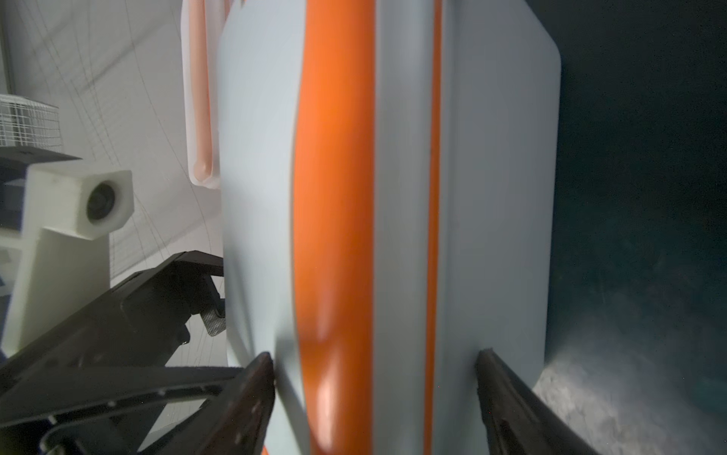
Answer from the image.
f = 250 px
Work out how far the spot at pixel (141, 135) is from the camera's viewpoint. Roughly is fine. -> 55 centimetres
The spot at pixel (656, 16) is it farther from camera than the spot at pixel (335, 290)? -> Yes
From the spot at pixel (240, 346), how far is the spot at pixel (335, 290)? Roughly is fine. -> 9 centimetres
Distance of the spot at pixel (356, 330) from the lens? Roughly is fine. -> 7 centimetres
